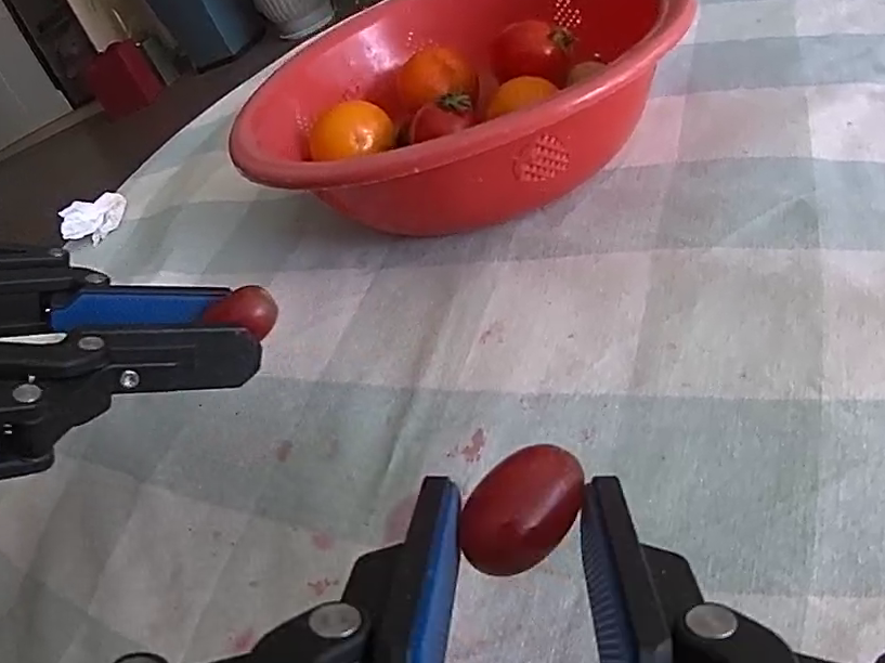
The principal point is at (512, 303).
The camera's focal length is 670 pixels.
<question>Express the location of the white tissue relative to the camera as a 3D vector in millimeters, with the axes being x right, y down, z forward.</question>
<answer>(-271, -71, 362)</answer>
